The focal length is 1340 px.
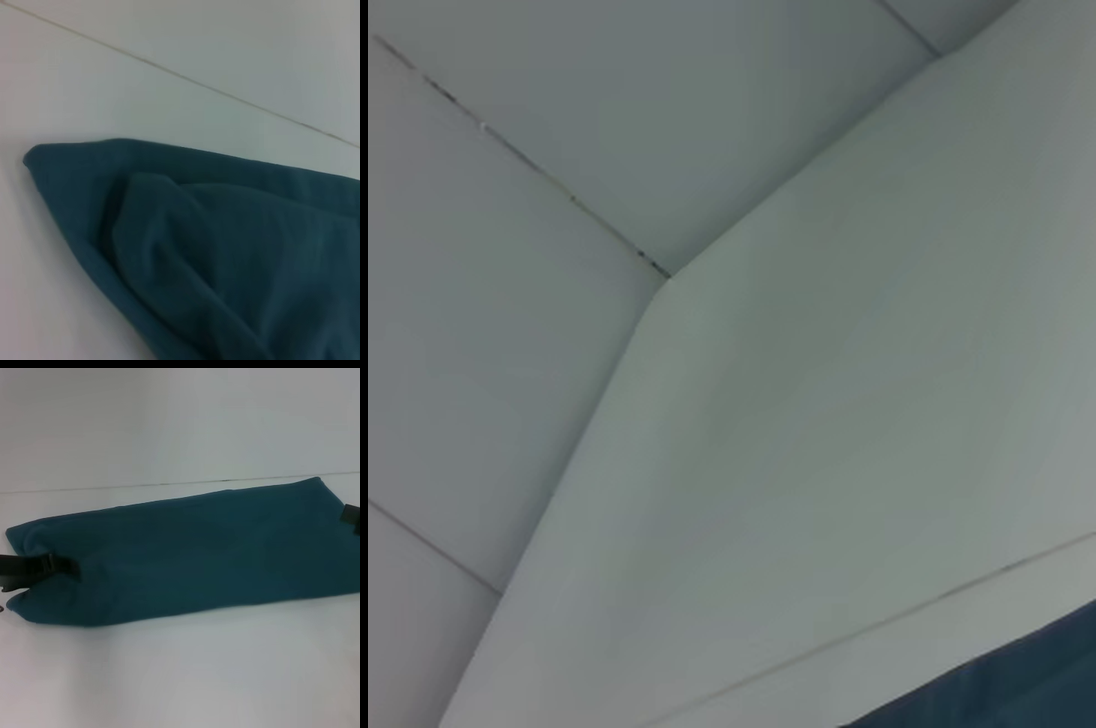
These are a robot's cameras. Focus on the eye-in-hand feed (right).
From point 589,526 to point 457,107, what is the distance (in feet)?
1.50

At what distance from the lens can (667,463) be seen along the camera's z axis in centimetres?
99.3

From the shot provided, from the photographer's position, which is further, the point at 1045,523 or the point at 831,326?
the point at 831,326

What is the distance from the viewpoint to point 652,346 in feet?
4.14

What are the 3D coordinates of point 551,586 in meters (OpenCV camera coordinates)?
(-0.138, 0.171, 1.035)

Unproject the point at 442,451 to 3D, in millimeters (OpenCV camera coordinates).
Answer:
(-250, 75, 1161)

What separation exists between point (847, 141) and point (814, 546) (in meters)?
0.56

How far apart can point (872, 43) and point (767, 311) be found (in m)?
0.26

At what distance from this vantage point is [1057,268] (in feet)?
2.21

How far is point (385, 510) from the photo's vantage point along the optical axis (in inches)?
43.68

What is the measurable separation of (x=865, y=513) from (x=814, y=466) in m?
0.09

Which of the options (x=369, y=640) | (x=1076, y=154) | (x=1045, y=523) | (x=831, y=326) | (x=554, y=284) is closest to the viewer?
(x=1045, y=523)

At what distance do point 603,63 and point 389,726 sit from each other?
0.59 meters

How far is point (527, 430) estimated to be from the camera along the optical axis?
1223 mm

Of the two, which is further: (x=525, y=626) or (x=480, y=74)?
(x=480, y=74)

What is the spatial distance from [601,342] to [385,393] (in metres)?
0.24

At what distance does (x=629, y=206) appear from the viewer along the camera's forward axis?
1.32m

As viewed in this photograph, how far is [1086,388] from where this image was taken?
57.7 cm

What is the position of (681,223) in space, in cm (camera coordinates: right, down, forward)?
(-5.1, -13.9, 132.6)

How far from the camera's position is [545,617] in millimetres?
1002

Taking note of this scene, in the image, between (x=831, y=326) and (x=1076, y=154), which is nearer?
(x=1076, y=154)

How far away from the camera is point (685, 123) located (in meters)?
1.23

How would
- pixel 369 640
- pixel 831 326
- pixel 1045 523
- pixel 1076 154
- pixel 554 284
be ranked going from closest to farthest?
pixel 1045 523 < pixel 1076 154 < pixel 831 326 < pixel 369 640 < pixel 554 284
